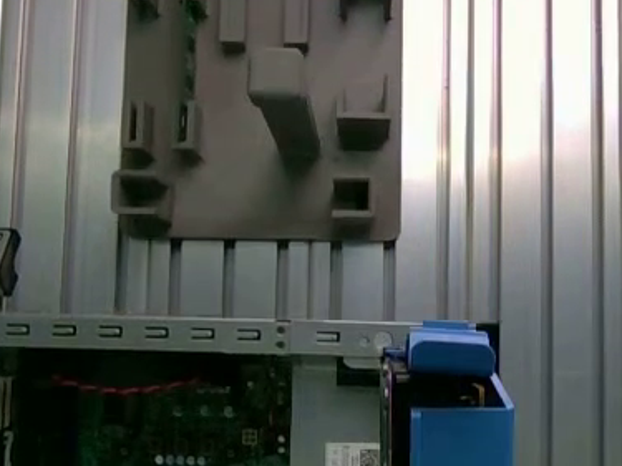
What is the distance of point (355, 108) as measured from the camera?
1.643ft

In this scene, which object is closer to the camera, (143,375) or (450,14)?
(143,375)

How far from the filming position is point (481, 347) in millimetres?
127

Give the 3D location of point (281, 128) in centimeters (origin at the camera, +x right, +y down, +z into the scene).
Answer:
(-1.8, -6.6, 43.9)

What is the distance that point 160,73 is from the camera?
520 millimetres

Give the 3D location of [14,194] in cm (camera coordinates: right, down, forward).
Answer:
(-21.7, -2.6, 52.1)

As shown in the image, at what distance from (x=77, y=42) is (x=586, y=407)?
1.550ft

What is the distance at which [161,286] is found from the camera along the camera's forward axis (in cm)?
50.0

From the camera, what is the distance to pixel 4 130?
1.739 ft

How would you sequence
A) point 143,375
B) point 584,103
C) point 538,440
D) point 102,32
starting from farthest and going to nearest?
1. point 102,32
2. point 584,103
3. point 538,440
4. point 143,375

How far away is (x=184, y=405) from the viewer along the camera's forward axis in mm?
467

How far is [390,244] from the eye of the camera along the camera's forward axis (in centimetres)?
49.4

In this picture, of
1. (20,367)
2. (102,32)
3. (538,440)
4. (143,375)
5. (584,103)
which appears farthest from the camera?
(102,32)

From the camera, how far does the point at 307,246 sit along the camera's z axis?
49.6 centimetres

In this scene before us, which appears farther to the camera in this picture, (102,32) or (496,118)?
(102,32)

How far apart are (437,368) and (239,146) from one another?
0.40 metres

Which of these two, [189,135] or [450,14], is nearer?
[189,135]

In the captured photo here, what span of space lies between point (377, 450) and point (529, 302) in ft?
0.70

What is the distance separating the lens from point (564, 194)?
0.49 meters

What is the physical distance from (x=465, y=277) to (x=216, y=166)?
20.3 cm

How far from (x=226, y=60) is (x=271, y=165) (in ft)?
0.28

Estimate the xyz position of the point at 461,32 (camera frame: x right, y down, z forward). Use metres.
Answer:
(0.118, -0.155, 0.515)

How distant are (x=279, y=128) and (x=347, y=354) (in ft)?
0.60
